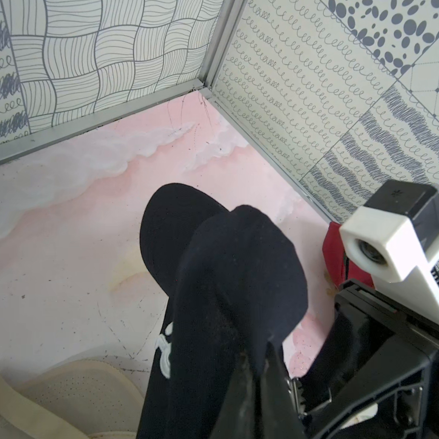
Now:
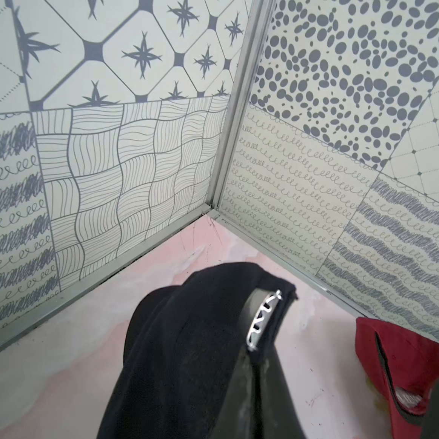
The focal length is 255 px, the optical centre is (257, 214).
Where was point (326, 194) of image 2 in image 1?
[332, 94]
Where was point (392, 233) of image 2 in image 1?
[386, 151]
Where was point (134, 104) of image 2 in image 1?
out of view
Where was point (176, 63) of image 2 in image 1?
out of view
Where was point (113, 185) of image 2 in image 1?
[90, 11]
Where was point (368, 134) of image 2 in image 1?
[400, 28]
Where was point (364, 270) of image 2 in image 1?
[347, 184]
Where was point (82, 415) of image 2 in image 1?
[61, 251]
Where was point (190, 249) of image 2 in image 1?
[177, 123]
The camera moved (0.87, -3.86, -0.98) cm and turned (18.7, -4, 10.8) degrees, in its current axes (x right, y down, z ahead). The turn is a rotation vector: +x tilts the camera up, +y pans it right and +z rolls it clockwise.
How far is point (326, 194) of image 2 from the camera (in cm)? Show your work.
Match in image 1: (332, 94)
Lens distortion: small, but non-square pixels can throw off triangulation
Depth by eye: about 57.9 cm
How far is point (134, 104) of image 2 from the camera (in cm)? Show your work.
Match in image 1: out of view, so can't triangulate
Depth by eye: about 36.3 cm
